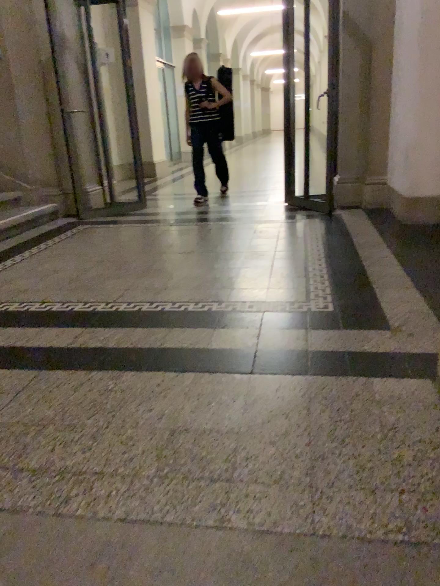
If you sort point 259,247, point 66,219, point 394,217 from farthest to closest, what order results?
1. point 66,219
2. point 394,217
3. point 259,247

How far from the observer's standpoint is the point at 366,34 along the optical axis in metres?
4.32

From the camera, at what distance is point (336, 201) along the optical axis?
4766 mm

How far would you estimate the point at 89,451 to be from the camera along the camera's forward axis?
136 centimetres

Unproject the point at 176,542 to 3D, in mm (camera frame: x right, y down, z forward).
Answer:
(-91, 550, 1048)

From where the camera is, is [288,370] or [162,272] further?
[162,272]

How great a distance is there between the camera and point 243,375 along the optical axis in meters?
1.73

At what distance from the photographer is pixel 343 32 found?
14.2 ft

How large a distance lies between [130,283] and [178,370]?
1156 millimetres

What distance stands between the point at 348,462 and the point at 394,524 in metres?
0.21

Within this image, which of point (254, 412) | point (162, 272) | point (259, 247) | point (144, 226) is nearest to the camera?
point (254, 412)

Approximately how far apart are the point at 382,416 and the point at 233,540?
62 centimetres

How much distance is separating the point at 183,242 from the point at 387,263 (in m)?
1.53

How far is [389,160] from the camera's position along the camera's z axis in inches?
163

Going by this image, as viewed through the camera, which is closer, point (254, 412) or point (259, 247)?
point (254, 412)

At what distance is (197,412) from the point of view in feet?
4.96

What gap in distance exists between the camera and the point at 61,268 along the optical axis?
3295mm

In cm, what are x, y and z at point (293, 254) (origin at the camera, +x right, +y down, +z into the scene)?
(49, -21, 320)

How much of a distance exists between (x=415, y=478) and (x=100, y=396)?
0.99 metres

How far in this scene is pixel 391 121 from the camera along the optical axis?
3945mm

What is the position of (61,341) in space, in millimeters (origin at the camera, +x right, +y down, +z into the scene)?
(-676, 235, 2100)

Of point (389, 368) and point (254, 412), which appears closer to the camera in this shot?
point (254, 412)

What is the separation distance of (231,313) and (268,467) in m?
1.09
